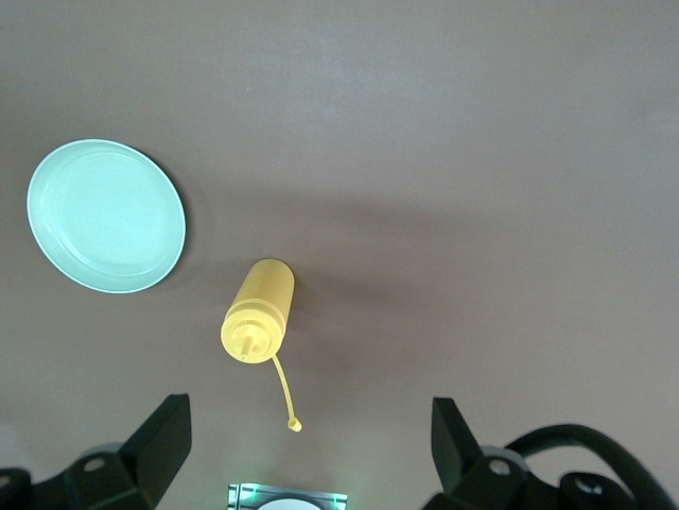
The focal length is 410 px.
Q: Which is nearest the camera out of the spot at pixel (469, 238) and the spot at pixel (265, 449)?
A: spot at pixel (469, 238)
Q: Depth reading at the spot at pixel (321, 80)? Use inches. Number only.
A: 19.3
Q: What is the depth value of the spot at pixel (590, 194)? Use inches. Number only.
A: 20.9
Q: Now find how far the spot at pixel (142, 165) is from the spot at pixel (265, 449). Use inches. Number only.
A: 18.3
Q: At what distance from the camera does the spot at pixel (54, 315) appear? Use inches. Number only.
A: 23.0
